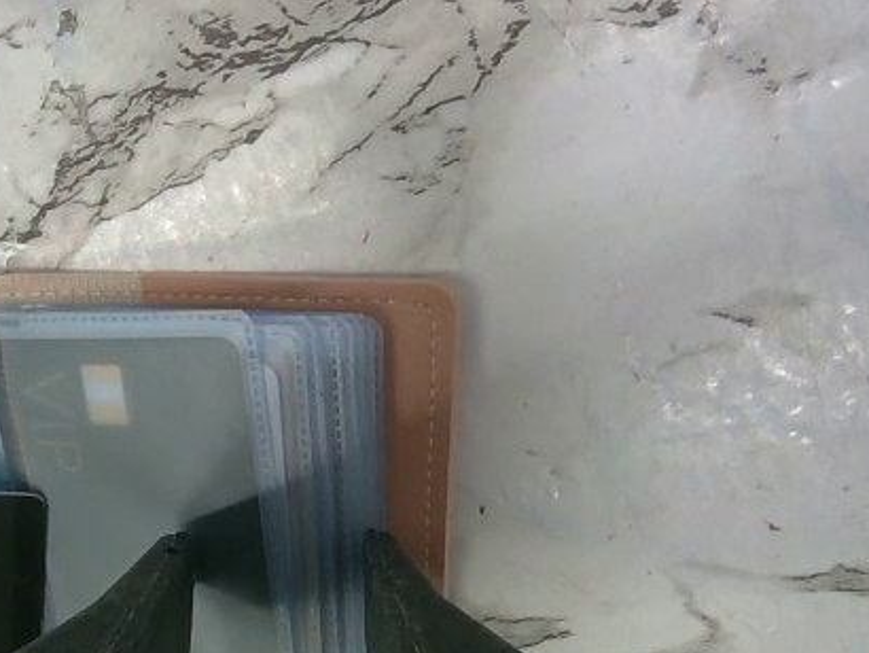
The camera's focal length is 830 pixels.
> Suppose a half-photo thumbnail must exclude the grey credit card at (128, 429). Which half, left or right, should it show?
right
> Which half, top or bottom, does the grey credit card at (128, 429) occupy after the frame is given a three-quarter turn clockwise?
bottom
